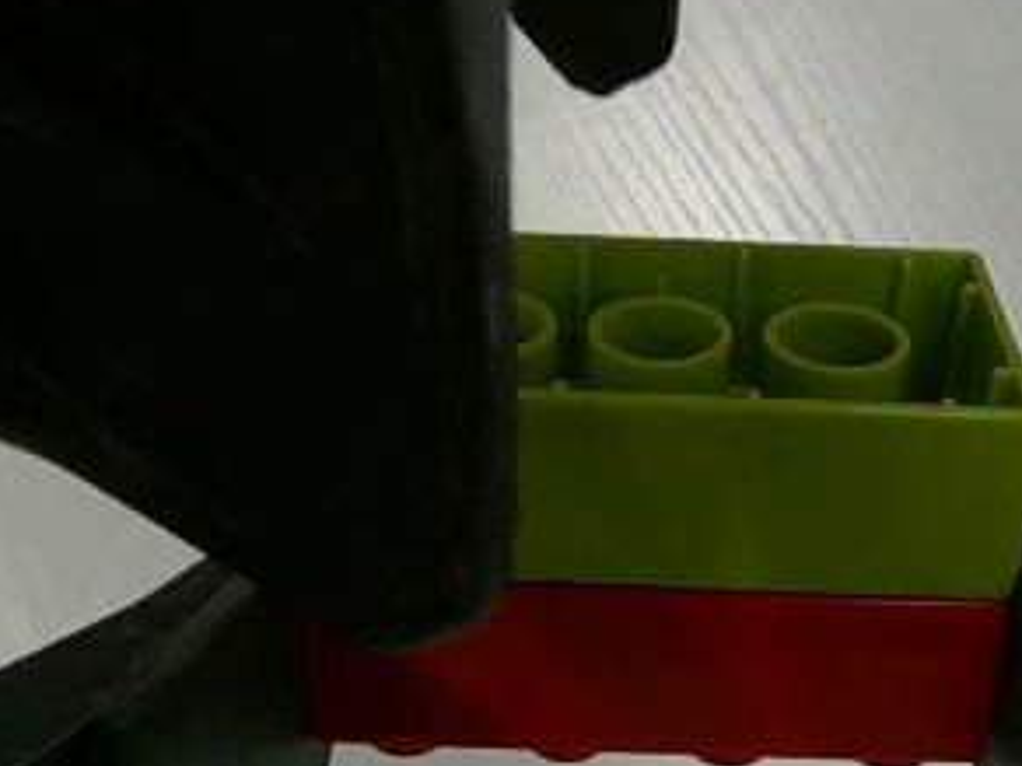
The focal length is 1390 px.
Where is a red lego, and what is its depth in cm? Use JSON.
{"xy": [659, 697], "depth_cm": 12.7}
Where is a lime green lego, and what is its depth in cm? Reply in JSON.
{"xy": [764, 428], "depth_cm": 11.3}
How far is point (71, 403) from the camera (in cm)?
8.1
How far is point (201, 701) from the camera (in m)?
0.101
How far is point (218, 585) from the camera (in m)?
0.116
